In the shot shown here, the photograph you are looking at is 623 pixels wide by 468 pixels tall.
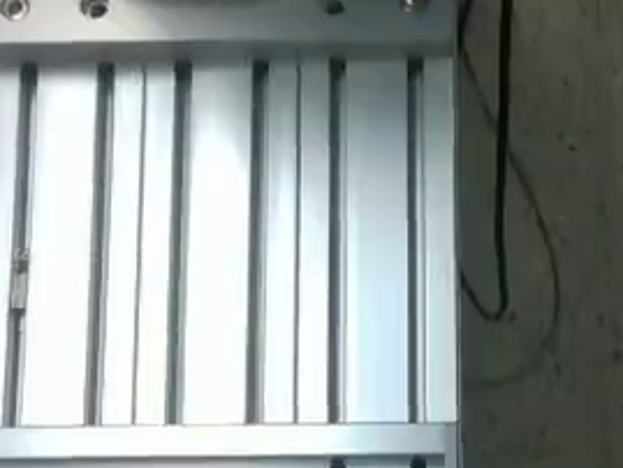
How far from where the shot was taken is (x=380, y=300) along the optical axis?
0.53m

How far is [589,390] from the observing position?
4.398 ft

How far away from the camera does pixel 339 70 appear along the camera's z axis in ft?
1.84

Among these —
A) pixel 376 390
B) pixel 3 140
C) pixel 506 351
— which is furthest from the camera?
pixel 506 351

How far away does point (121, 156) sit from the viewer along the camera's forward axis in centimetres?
55.7

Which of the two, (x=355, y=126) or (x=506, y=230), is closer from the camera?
(x=355, y=126)

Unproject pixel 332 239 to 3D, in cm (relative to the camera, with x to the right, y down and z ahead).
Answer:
(0.8, 0.2, 54.3)

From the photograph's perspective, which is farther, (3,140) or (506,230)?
(506,230)

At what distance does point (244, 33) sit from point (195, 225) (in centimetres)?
7.6

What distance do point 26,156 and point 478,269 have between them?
0.86m

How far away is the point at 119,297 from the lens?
543 millimetres

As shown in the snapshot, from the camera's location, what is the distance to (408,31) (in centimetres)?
54.1

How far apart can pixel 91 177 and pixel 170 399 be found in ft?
0.30

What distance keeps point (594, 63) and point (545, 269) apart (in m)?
0.22

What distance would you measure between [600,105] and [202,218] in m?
0.94

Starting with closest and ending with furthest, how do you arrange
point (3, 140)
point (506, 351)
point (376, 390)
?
1. point (376, 390)
2. point (3, 140)
3. point (506, 351)

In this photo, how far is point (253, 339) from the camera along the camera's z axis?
0.53m

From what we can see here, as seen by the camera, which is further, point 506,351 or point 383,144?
point 506,351

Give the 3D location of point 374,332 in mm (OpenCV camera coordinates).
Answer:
(23, 37, 529)

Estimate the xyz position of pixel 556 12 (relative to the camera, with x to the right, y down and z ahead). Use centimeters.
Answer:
(25.1, -22.6, 144.8)

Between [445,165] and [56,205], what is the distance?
0.15m

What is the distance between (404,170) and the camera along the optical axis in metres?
0.55

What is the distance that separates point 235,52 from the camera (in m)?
0.55
